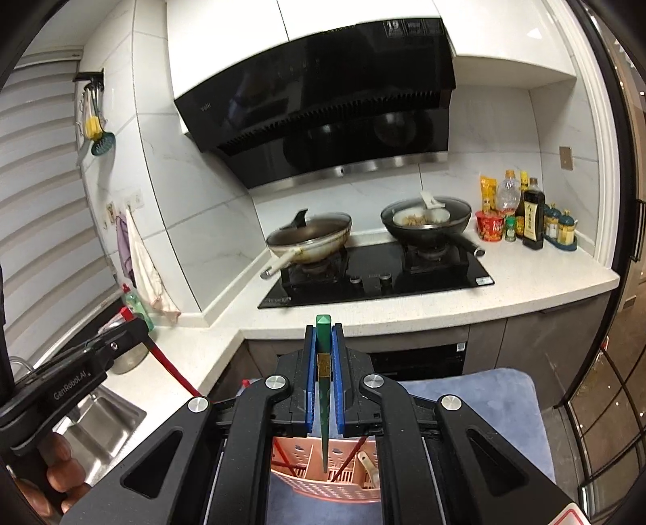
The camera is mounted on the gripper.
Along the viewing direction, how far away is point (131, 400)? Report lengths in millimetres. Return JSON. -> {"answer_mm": 479}
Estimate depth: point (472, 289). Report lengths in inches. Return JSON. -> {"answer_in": 24.3}
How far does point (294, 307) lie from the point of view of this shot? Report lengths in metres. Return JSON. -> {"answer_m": 0.770}
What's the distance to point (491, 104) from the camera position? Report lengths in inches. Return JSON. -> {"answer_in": 28.3}
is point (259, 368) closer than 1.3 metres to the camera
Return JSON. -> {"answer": true}
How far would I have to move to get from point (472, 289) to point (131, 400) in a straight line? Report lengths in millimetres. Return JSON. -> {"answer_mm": 1024}
